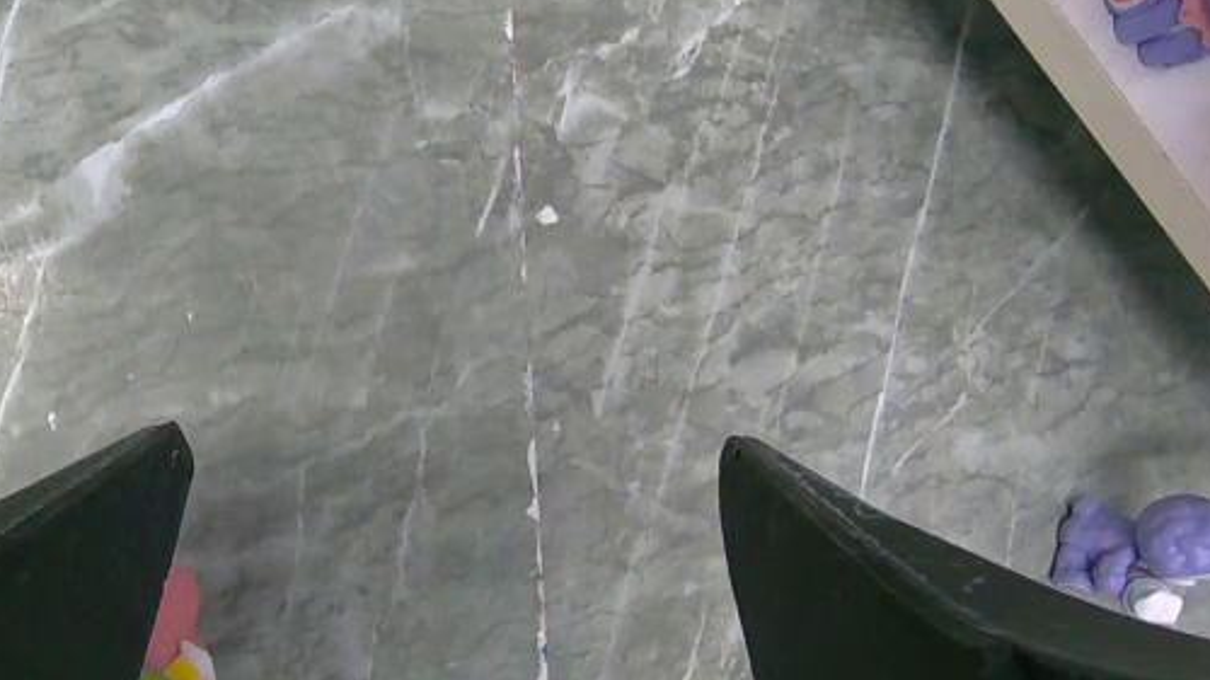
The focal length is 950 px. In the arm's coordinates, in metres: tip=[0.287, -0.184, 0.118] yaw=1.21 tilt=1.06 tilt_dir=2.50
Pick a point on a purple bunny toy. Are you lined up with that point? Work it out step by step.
Purple bunny toy: pixel (1184, 538)
Spot straight below the gripper: (288, 450)
Error right in the image ≈ 0.294 m
Error up in the image ≈ -0.028 m
Image right, in the arm's axes = (cos(yaw), sin(yaw)) = (cos(1.21), sin(1.21)) = (0.353, 0.936)
Image up, in the arm's axes = (-sin(yaw), cos(yaw)) = (-0.936, 0.353)
Move = error right × image right + error up × image up = 0.294 × (0.353, 0.936) + (-0.028) × (-0.936, 0.353) = (0.130, 0.265) m
Target = tip + move = (0.287, -0.184) + (0.130, 0.265) = (0.417, 0.081) m
Length of the move = √(0.130² + 0.265²) = 0.295 m
Lined up (within 0.02 m)? 0.295 ≥ 0.02, so no
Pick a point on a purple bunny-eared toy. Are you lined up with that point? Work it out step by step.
Purple bunny-eared toy: pixel (1174, 6)
Spot straight below the gripper: (288, 450)
Error right in the image ≈ 0.230 m
Error up in the image ≈ 0.129 m
Image right, in the arm's axes = (cos(yaw), sin(yaw)) = (cos(1.21), sin(1.21)) = (0.353, 0.936)
Image up, in the arm's axes = (-sin(yaw), cos(yaw)) = (-0.936, 0.353)
Move = error right × image right + error up × image up = 0.230 × (0.353, 0.936) + 0.129 × (-0.936, 0.353) = (-0.040, 0.261) m
Target = tip + move = (0.287, -0.184) + (-0.040, 0.261) = (0.247, 0.077) m
Length of the move = √((-0.040)² + 0.261²) = 0.264 m
Lined up (within 0.02 m)? 0.264 ≥ 0.02, so no
